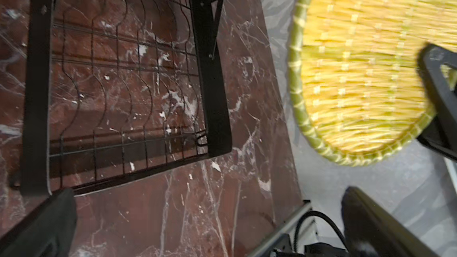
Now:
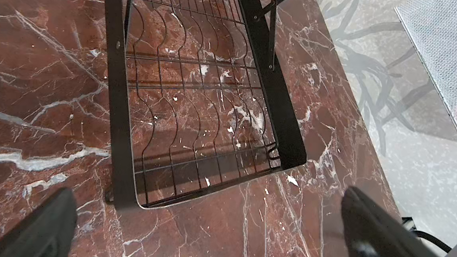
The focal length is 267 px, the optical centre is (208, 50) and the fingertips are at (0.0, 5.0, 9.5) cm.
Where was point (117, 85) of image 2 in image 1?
[37, 54]
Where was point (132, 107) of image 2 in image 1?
[53, 82]
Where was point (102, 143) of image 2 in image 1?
[12, 120]
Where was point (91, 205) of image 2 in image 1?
out of view
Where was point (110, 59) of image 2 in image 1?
[32, 24]
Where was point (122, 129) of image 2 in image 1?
[38, 106]
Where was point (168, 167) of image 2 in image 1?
[90, 150]
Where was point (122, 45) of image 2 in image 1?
[49, 10]
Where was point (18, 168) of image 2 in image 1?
out of view
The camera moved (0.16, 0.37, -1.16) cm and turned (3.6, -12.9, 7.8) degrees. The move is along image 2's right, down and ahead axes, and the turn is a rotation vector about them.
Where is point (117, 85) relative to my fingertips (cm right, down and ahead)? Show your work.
Same point in image 1: (37, 54)
Lens distortion: small
With the camera's turn undone = (37, 54) rotated by (-3.6, 12.9, -7.8) degrees = (114, 87)
Parallax in x = 114 - 117 = -3 px, too small to triangulate
Depth by eye ≈ 28.3 cm
Right of the camera ≈ -9.7 cm
Down from the camera ≈ 3.5 cm
Offset = (right, down, depth) - fingertips = (-9.7, 3.5, 28.3) - (0.0, 5.0, 9.5) = (-9.7, -1.5, 18.8) cm
If I closed now, would that point be between the fingertips? no
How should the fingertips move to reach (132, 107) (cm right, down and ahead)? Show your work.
Same point in image 1: (53, 82)
Lens distortion: small
With the camera's turn undone = (53, 82) rotated by (-3.6, 12.9, -7.8) degrees = (130, 111)
Parallax in y = 111 - 107 = 4 px, too small to triangulate
Depth by eye ≈ 34.0 cm
Right of the camera ≈ -9.7 cm
Down from the camera ≈ 6.9 cm
Offset = (right, down, depth) - fingertips = (-9.7, 6.9, 34.0) - (0.0, 5.0, 9.5) = (-9.7, 1.9, 24.5) cm
If I closed now, would that point be between the fingertips? no
